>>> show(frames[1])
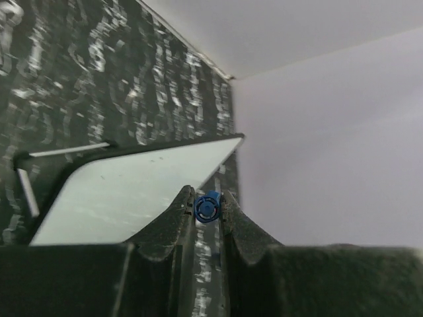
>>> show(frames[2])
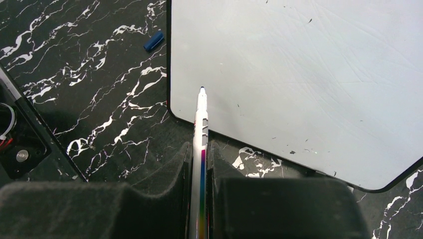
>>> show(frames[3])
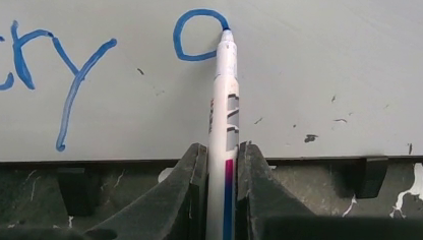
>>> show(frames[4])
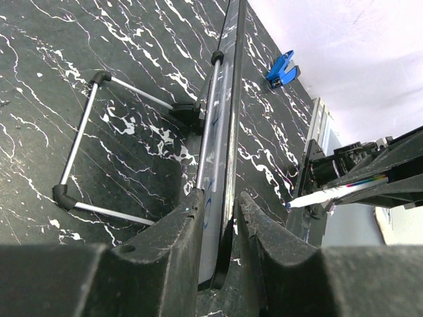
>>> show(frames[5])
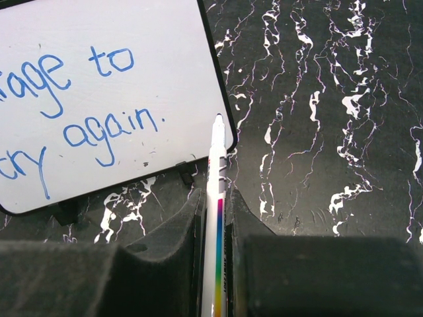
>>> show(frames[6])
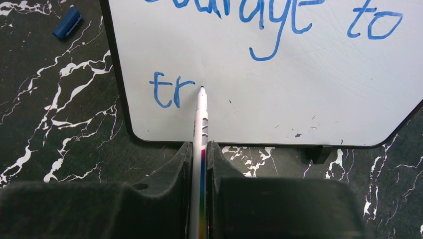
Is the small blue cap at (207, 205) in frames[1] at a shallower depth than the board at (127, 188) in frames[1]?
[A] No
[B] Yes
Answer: B
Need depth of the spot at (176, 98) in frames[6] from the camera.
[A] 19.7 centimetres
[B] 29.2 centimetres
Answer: A
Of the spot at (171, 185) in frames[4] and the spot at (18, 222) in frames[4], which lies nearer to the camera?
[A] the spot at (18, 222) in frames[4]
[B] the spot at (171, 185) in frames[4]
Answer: A
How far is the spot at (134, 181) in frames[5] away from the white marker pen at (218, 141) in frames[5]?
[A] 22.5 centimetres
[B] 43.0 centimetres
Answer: A
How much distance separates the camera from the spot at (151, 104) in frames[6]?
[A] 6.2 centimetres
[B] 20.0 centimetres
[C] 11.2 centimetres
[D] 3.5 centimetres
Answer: B
